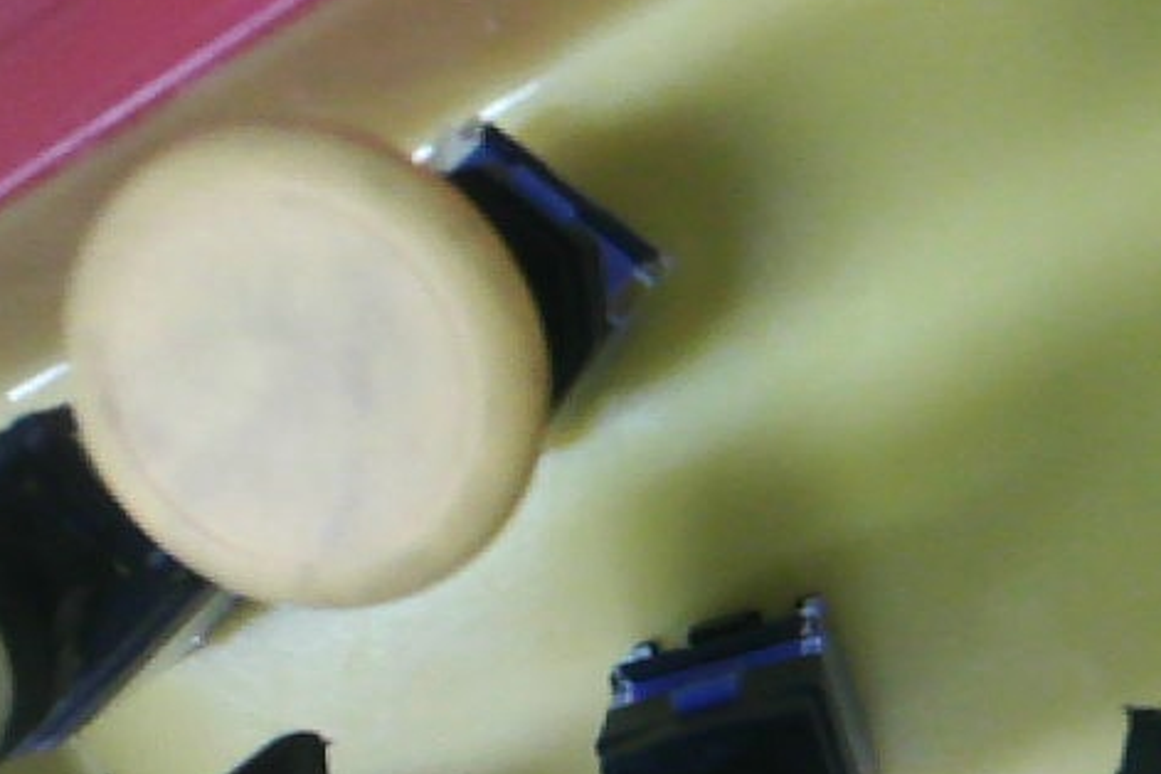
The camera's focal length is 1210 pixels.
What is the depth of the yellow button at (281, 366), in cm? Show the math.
Real span: about 3.8 cm
Endpoints: (72, 366), (545, 366)
Span in pixels = 545 - 72 = 473 px
Distance = focal length * real span / span in pixels = 1210 * 3.8 / 473 = 9.7 cm
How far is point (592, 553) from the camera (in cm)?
17.9
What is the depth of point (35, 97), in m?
0.138
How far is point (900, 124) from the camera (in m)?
0.162
